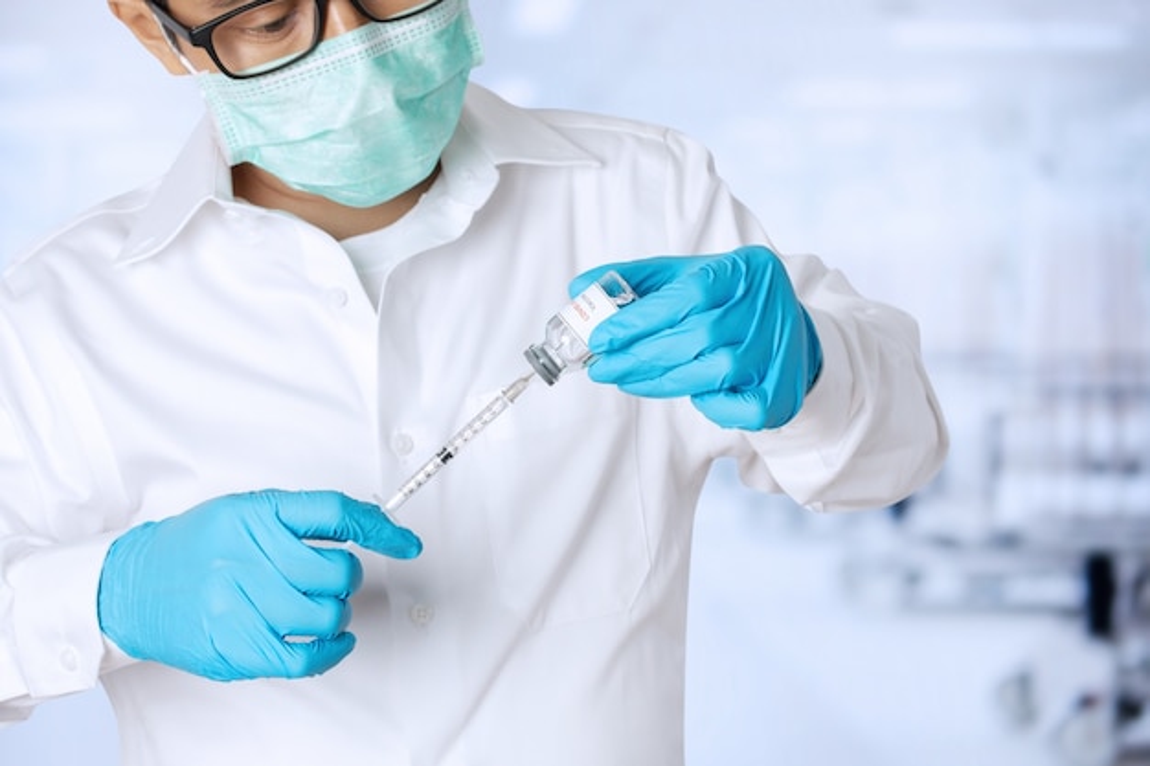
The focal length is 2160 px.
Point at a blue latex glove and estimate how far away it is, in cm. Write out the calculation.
Pixel: (243, 583)
Edges: (100, 612), (419, 546)
Apparent span = sqrt((419 - 100)^2 + (612 - 546)^2) = 326 px
Actual span: about 17.1 cm
Depth = focal length * actual span / apparent span = 2160 * 17.1 / 326 = 113.3 cm
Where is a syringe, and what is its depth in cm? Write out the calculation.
Pixel: (458, 441)
Edges: (384, 509), (533, 373)
Apparent span = sqrt((533 - 384)^2 + (509 - 373)^2) = 202 px
Actual span: about 10.9 cm
Depth = focal length * actual span / apparent span = 2160 * 10.9 / 202 = 116.6 cm
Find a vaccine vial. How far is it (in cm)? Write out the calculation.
Pixel: (577, 327)
Edges: (539, 375), (621, 278)
Apparent span = sqrt((621 - 539)^2 + (375 - 278)^2) = 127 px
Actual span: about 6.7 cm
Depth = focal length * actual span / apparent span = 2160 * 6.7 / 127 = 114.0 cm
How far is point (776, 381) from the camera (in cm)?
112.1
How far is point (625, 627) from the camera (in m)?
1.25
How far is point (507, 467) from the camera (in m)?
1.24
